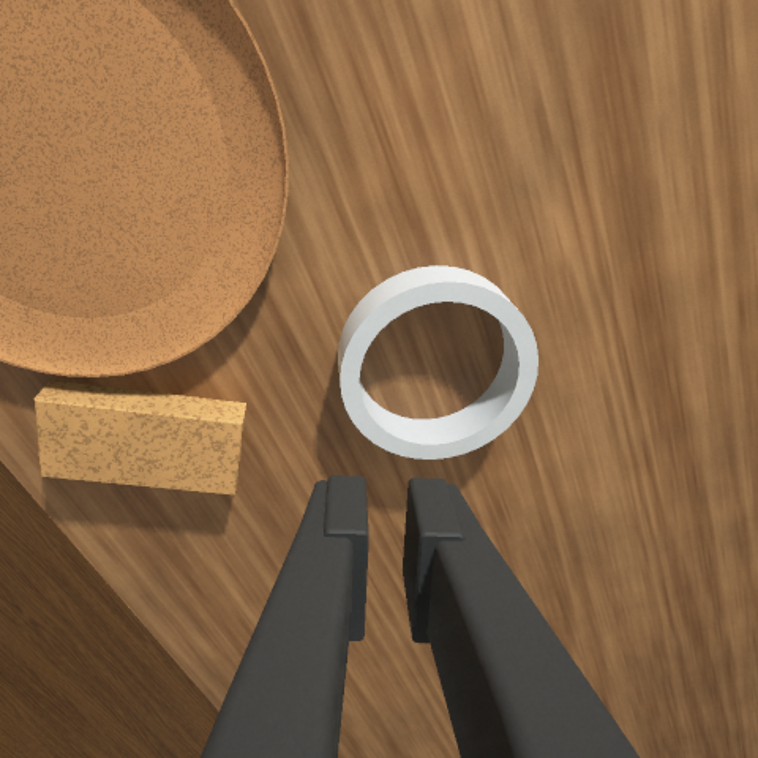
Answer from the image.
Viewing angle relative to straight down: 28°
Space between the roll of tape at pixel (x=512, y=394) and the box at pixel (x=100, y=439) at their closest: 5.1 cm
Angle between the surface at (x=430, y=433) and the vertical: 0°
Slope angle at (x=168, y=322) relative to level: 17°
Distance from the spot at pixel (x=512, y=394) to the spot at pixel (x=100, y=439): 20.2 cm
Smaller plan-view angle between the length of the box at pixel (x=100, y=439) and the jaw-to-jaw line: 8°
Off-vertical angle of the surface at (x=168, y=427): 90°
